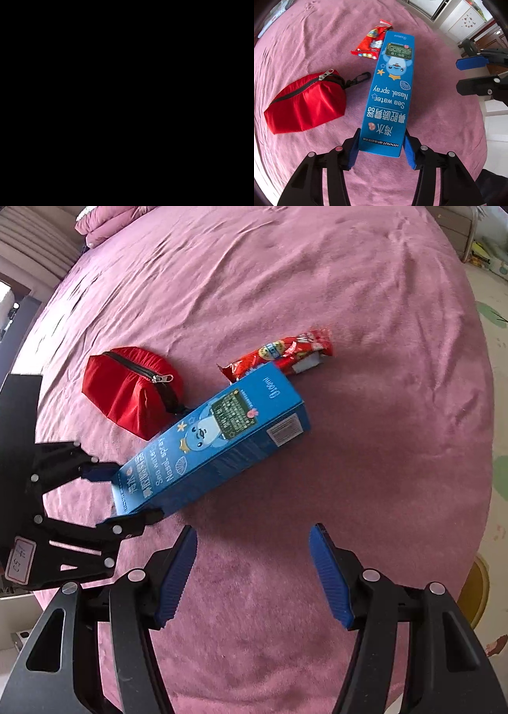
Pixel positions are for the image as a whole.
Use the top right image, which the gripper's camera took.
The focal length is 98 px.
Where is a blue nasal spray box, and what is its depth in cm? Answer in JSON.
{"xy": [390, 88], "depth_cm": 10.4}
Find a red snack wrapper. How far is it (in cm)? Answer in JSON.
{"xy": [372, 42], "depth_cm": 14.4}
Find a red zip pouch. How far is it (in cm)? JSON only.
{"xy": [305, 103], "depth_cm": 11.7}
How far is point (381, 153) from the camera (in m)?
0.092
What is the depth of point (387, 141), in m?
0.094
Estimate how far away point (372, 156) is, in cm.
14.2
